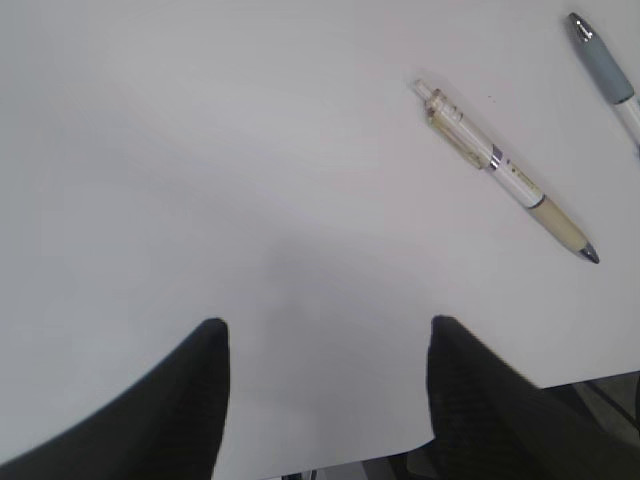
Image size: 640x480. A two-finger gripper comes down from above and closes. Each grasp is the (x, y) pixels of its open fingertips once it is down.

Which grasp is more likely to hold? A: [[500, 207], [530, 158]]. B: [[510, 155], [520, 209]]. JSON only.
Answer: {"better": "A", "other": "too_narrow"}

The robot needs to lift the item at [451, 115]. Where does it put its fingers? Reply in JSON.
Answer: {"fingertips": [[492, 204], [532, 158]]}

